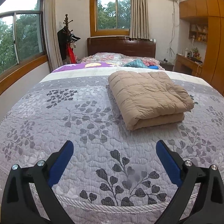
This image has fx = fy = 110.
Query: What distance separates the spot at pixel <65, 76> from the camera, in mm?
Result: 666 millimeters
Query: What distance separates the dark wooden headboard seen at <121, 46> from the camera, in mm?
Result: 2276 millimeters
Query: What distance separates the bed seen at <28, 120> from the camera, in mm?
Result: 336 millimeters
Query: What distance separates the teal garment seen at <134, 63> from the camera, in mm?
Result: 1389 millimeters
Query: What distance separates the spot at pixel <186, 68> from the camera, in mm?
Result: 1964 millimeters
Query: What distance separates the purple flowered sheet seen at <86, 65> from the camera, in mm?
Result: 1069 millimeters
